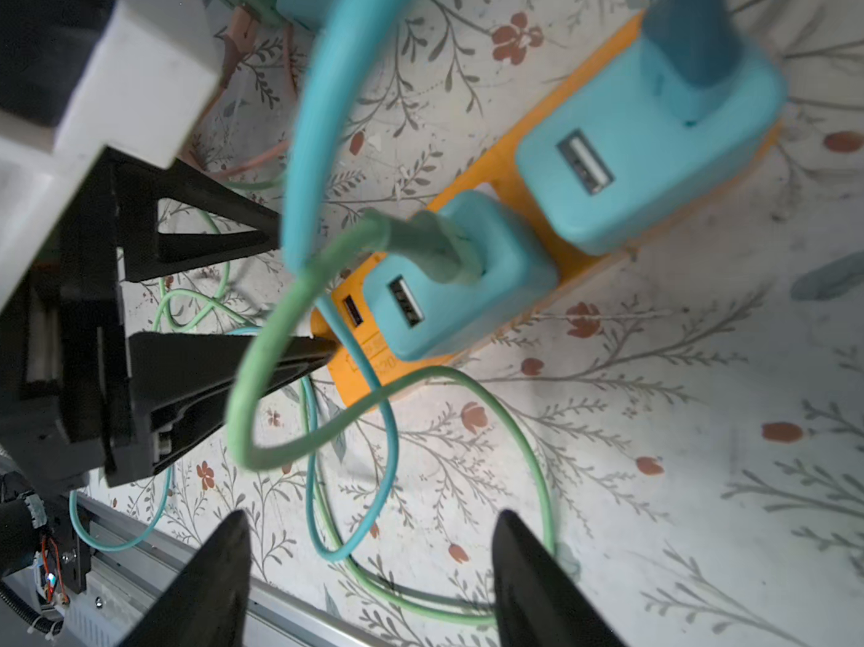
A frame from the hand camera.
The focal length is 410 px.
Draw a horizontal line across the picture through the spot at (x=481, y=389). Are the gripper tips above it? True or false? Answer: false
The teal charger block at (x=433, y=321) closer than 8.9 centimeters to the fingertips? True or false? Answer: true
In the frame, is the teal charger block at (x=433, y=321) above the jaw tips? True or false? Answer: true
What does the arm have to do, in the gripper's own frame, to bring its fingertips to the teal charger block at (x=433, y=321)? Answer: 1.3 centimeters right, then 3.9 centimeters up, then 2.6 centimeters forward
